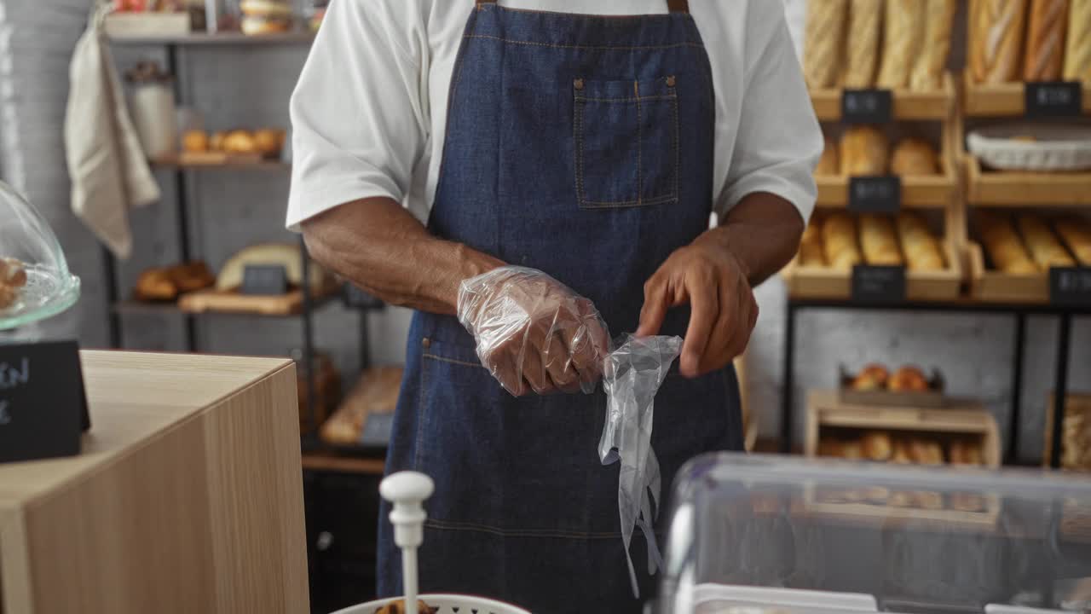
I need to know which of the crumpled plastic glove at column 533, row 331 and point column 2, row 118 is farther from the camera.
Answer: Point column 2, row 118
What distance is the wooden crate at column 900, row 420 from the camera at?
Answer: Approx. 271 cm
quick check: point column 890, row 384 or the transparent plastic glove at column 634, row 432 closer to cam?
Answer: The transparent plastic glove at column 634, row 432
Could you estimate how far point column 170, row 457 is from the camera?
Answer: Approx. 128 cm
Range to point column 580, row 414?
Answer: Approx. 173 cm
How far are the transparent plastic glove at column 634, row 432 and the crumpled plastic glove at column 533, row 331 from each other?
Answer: Approx. 14 cm
